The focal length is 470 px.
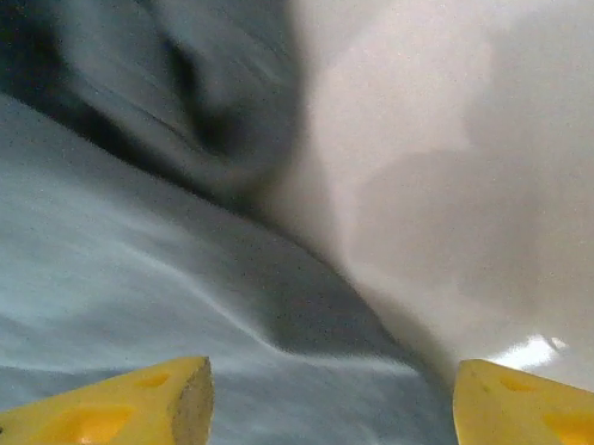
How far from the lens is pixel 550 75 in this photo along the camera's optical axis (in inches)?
3.51

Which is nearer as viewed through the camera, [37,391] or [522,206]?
[522,206]

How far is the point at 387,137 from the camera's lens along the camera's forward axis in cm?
10.8

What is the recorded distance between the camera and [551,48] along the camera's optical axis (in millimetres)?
88

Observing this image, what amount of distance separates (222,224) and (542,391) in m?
0.079

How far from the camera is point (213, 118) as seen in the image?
12.1 cm

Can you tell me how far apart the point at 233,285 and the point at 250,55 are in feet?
0.187

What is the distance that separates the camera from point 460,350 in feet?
0.378

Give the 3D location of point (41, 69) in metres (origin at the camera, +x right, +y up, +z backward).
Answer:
(-0.067, 0.040, -0.126)

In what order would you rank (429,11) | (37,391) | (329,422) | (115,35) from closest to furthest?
(429,11) < (115,35) < (329,422) < (37,391)

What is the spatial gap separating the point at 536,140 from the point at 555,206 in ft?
0.049

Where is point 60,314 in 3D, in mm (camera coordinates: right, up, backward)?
(-70, -27, -143)

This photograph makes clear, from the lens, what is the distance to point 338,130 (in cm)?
11.3

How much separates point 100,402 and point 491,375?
6.5 centimetres

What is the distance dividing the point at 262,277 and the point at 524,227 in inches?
2.47

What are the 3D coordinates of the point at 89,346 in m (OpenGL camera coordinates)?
(-0.063, -0.038, -0.148)

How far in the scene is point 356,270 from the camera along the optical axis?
12.2 cm

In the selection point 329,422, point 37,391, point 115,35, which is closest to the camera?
point 115,35

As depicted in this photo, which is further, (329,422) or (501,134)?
(329,422)

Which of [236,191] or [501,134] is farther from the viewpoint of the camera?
[236,191]

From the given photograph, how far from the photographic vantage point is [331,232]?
122 millimetres

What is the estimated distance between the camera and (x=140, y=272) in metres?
0.129

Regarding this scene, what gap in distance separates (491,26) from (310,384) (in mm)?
103
